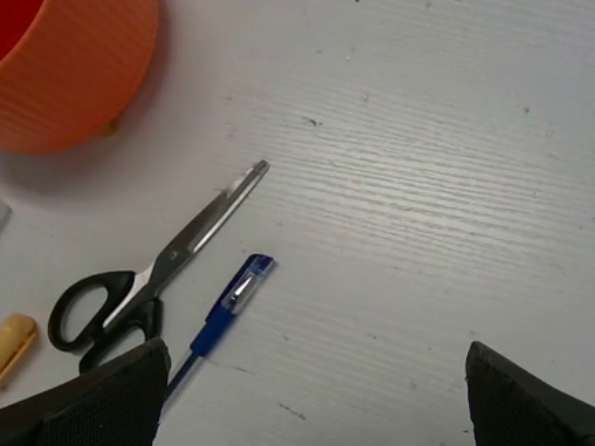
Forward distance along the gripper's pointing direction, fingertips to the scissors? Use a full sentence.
To be level with the scissors, the gripper must still advance 9.9cm.
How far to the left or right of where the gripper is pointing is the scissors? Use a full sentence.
Laterally, the scissors lie away from the gripper tips by 10.8cm left.
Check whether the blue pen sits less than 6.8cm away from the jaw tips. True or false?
false
